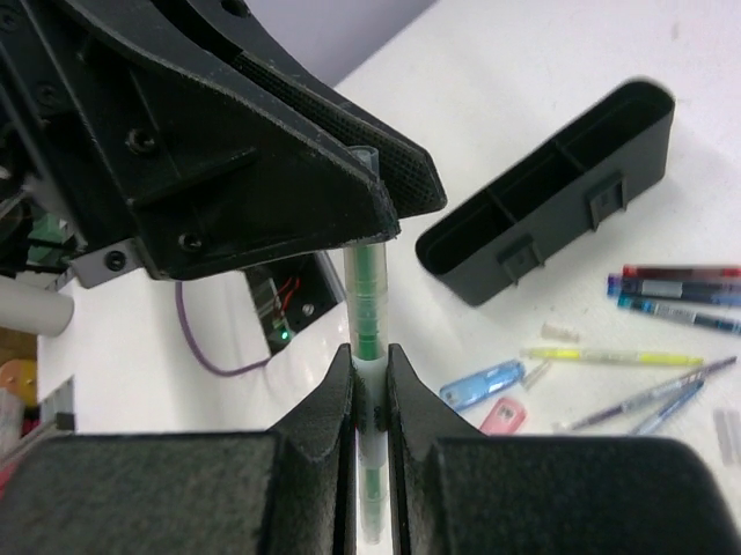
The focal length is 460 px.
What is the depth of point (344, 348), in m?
0.13
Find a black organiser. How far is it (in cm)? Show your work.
Location: (556, 197)
Endpoints: (441, 282), (674, 108)
Size in pixels = √((674 - 441)² + (282 - 108)²) = 291 px
Real size ≈ 22.7 cm
Distance from the camera = focal length · real size / size in pixels = 460 · 22.7 / 291 = 35.9 cm
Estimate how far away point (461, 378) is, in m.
0.46
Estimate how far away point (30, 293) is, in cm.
76.2
